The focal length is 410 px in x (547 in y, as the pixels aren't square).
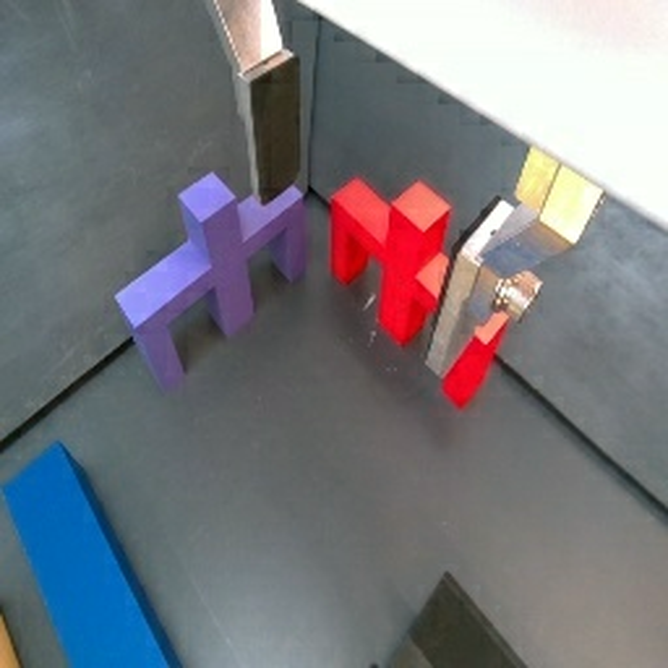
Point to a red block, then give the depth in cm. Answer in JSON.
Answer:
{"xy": [392, 249], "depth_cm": 30.6}

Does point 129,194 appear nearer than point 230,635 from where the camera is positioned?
No

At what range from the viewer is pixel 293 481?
297mm

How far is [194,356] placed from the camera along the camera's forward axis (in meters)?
0.348

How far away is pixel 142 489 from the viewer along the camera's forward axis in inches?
11.61

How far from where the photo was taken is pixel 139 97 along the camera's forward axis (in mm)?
342

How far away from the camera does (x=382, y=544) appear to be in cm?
27.8

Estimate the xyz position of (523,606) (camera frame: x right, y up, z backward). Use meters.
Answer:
(0.126, -0.130, -0.259)

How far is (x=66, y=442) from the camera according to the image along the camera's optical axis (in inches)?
12.28

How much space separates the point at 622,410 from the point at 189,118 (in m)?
0.394

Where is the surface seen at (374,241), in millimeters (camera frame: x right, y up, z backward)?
(38, 56, -321)

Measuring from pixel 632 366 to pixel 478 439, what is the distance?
114 millimetres

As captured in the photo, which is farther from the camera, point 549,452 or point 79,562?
point 549,452

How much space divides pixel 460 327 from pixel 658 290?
0.243 meters

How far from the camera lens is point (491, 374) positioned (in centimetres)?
33.9

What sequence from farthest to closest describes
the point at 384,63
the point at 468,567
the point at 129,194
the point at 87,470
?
the point at 384,63 → the point at 129,194 → the point at 87,470 → the point at 468,567

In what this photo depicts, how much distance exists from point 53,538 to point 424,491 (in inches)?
9.45

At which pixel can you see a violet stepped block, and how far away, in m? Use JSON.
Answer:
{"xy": [210, 264], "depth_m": 0.303}

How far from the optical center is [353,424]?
1.044ft
